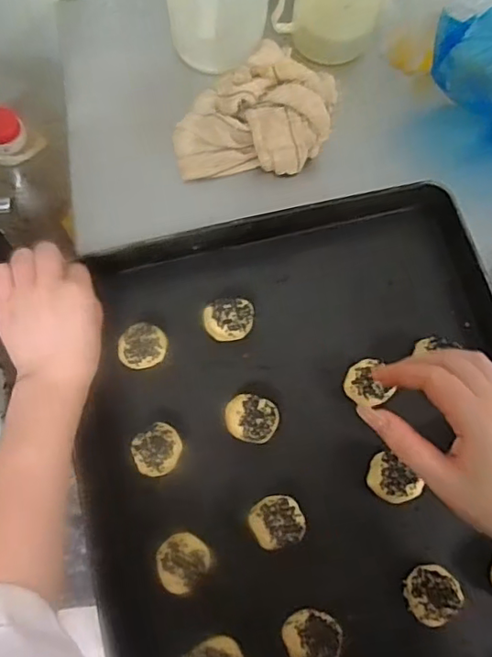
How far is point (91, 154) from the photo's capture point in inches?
24.08

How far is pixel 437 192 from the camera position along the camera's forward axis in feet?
1.83

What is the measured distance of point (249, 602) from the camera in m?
0.50

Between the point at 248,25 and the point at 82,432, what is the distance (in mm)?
433

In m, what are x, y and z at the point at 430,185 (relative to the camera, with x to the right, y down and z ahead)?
(0.180, -0.141, 0.559)

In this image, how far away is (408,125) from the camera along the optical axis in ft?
2.16

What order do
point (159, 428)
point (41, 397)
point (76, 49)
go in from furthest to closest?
point (76, 49) → point (159, 428) → point (41, 397)

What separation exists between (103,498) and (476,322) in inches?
14.81

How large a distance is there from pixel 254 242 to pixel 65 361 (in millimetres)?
220

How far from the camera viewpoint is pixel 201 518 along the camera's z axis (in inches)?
19.81

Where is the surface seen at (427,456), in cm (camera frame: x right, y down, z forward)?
(11.7, 8.3, 37.5)

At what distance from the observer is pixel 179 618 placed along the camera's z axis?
47.5 cm

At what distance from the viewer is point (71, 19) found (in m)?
0.61

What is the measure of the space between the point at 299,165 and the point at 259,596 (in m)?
0.41

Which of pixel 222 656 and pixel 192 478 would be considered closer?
pixel 222 656

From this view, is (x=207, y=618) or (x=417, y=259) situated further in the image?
(x=417, y=259)

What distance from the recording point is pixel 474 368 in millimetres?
389

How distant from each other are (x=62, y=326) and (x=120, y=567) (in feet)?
0.67

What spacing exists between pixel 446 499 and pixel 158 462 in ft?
0.73

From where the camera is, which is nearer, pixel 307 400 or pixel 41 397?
pixel 41 397

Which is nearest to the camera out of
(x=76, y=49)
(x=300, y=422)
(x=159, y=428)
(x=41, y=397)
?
(x=41, y=397)

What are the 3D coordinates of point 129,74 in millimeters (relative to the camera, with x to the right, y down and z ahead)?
(-139, -303, 660)

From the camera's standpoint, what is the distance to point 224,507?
0.51m
